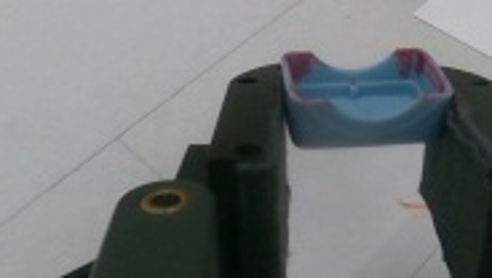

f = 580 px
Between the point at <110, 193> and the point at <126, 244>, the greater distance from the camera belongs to the point at <110, 193>.
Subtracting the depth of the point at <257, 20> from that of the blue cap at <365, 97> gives -0.115 m.
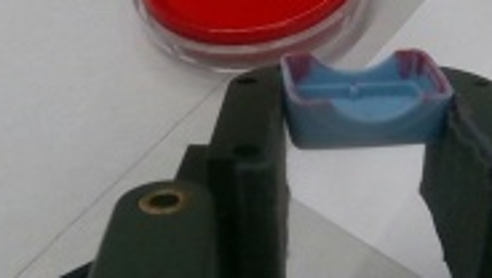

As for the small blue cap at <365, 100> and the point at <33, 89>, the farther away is the point at <33, 89>.
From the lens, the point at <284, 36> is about 0.175 m away.
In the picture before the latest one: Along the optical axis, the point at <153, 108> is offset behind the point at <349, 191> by 0.028 m.
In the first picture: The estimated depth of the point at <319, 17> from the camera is 0.195 m.
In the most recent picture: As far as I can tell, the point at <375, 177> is 0.154 m from the camera.
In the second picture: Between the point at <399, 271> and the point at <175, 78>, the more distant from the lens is the point at <175, 78>.
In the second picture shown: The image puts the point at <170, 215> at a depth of 0.073 m.
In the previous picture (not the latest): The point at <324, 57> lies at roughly 0.184 m from the camera.
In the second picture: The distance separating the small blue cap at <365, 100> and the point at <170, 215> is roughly 0.033 m.
